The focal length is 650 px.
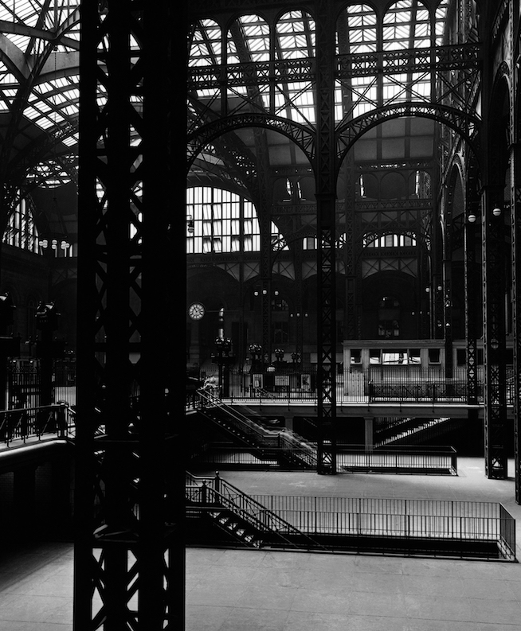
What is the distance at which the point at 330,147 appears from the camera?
83.5ft

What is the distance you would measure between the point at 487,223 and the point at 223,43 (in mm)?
12818

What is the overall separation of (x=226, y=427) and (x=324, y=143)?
43.1ft

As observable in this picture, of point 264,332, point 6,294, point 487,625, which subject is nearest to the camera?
point 487,625

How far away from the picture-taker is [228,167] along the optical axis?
5155cm

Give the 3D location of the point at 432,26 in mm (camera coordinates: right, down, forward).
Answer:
(6839, -11518, 25607)

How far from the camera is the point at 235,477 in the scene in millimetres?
25073

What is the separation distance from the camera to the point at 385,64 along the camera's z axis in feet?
120

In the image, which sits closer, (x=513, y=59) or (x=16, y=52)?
(x=513, y=59)

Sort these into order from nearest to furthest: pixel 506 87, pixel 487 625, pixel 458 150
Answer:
pixel 487 625 < pixel 506 87 < pixel 458 150

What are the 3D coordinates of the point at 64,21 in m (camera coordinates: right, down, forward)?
(-9.75, -14.60, 32.26)

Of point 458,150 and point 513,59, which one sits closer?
point 513,59

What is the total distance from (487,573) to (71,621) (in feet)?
28.1

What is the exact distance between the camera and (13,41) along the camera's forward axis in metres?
38.3

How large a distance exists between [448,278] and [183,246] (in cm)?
3766

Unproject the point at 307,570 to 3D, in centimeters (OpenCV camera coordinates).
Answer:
(103, 562, 1424)

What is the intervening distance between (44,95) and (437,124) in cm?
2538

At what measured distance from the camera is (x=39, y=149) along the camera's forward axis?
39.9m

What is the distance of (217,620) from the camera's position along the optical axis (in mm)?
11347

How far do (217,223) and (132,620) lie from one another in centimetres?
5747

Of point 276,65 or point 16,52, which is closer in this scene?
point 276,65

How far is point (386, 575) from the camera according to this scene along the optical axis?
13.7m

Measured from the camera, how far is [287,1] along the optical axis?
25960 mm
